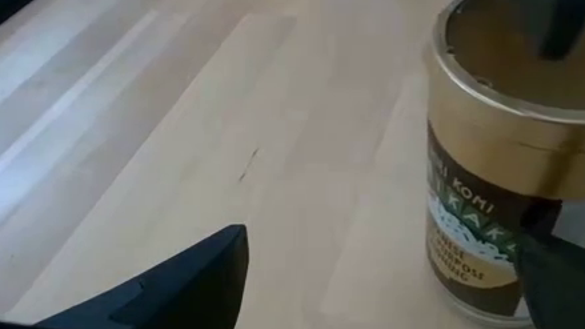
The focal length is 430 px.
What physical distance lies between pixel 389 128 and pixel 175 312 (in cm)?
18.5

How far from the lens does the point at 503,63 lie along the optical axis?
0.105 metres

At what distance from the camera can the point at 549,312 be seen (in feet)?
0.279

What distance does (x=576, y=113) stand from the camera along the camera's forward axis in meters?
0.077

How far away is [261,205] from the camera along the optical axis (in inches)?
8.63

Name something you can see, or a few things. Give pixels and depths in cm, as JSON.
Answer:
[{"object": "jar", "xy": [561, 156], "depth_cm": 8.2}]

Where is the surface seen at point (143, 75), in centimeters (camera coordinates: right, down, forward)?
(-10.5, -6.3, 31.9)

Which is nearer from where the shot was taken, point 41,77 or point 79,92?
point 79,92

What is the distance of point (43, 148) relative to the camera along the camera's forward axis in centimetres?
28.7

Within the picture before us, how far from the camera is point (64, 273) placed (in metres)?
0.219

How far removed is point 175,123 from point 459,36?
0.205 meters

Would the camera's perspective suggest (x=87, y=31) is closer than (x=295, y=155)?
No

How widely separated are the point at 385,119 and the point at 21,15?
37.4 cm

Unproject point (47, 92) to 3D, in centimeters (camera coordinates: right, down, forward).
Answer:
(-17.7, -5.2, 33.0)

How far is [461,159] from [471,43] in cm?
3.0

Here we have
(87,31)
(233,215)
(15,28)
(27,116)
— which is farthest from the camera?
(15,28)

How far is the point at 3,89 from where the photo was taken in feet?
1.134

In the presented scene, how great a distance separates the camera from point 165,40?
1.127 ft
